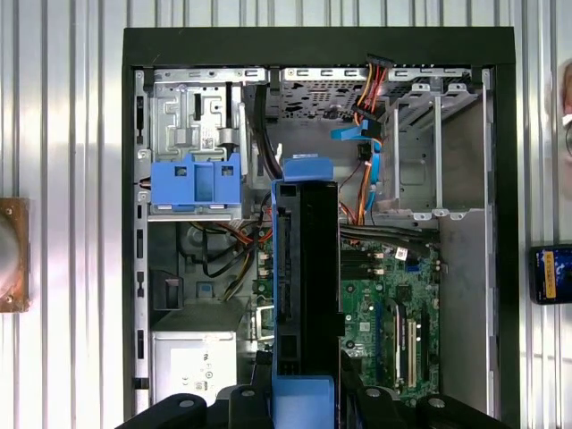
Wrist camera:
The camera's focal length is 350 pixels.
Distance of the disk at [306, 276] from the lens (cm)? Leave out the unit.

13.3

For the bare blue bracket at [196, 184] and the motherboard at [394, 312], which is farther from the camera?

motherboard

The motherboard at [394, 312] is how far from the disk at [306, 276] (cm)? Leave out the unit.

31.5

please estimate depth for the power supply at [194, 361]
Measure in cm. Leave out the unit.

32.9

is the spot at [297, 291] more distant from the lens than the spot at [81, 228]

no

